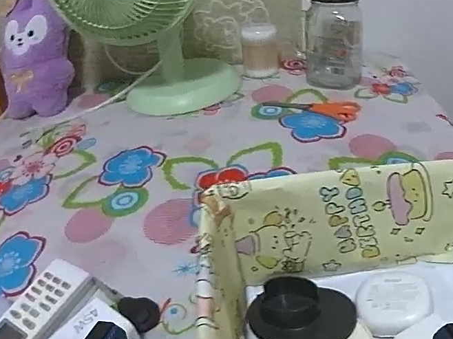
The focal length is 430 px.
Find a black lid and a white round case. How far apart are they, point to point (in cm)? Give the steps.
Black lid: at (303, 320), depth ~ 26.0 cm
White round case: at (396, 300), depth ~ 26.4 cm
Difference in the image plane ~ 6.2 cm
Depth difference = 26.4 - 26.0 = 0.4 cm
Total distance = sqrt(difference in the image plane**2 + depth difference**2) = sqrt(6.2**2 + 0.4**2) = 6.2 cm
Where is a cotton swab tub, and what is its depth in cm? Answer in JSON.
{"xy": [259, 52], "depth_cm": 60.7}
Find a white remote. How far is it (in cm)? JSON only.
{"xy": [31, 327], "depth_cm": 27.0}
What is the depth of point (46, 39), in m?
0.54
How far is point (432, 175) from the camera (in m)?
0.26
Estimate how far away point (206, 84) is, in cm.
57.1
